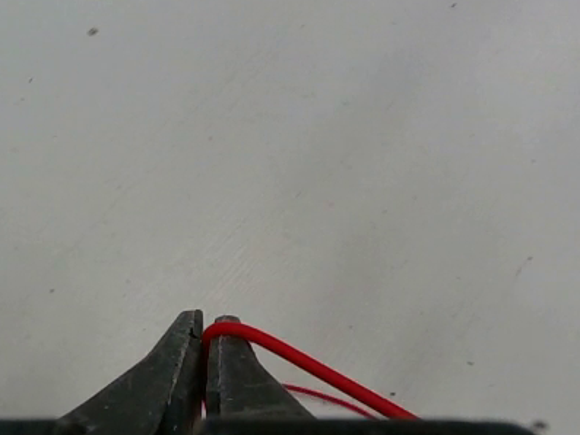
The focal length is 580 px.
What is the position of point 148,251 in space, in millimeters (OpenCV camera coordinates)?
(-86, 21, 342)

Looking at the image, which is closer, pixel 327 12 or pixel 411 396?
pixel 411 396

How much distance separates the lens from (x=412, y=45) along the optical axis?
43.4 cm

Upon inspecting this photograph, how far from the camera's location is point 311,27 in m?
0.42

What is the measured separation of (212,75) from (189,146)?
0.06m

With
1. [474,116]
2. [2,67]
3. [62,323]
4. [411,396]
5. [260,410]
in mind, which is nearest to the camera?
[260,410]

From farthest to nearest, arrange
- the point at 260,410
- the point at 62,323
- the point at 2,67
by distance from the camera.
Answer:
the point at 2,67 → the point at 62,323 → the point at 260,410

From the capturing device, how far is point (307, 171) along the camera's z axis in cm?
38.1

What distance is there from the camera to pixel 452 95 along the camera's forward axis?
1.390 ft

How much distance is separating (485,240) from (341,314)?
0.11 m

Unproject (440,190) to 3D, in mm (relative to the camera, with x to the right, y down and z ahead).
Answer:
(98, -17, 393)

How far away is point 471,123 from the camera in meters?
0.42

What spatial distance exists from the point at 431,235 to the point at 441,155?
60mm

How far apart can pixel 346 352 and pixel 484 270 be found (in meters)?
0.11

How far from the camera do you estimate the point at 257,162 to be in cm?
37.7

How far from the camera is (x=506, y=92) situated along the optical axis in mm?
433

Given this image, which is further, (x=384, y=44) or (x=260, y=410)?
(x=384, y=44)

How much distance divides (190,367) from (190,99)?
12.04 inches

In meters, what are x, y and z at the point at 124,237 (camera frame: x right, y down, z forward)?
(-0.101, 0.012, 0.342)

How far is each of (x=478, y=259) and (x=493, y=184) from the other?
5.6 centimetres

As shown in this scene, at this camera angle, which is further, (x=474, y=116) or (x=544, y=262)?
(x=474, y=116)

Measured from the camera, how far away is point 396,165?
39.5 centimetres

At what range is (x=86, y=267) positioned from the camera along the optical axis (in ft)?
1.08
